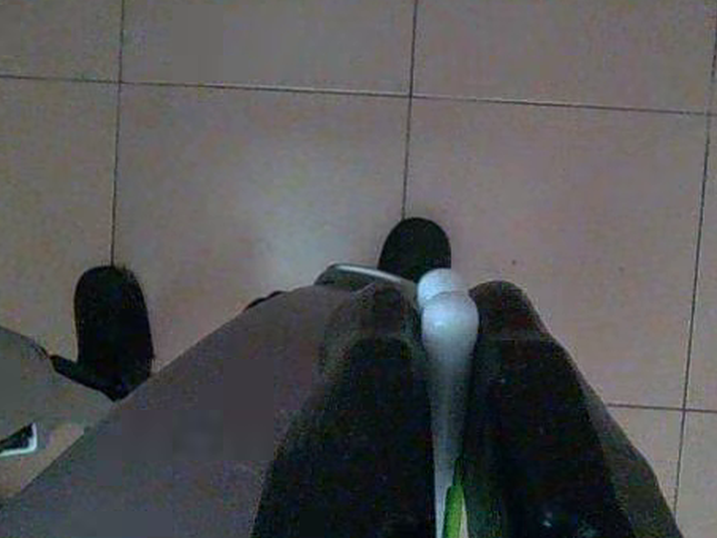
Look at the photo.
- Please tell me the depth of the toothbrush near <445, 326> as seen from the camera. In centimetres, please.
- 8.2 cm
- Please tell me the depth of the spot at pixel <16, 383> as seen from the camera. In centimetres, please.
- 43.1 cm
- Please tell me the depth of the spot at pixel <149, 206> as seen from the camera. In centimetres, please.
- 65.6 cm
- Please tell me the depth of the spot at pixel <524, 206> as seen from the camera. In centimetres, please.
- 63.5 cm
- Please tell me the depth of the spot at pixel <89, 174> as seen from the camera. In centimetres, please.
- 65.8 cm
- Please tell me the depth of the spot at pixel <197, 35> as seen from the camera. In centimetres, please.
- 63.9 cm
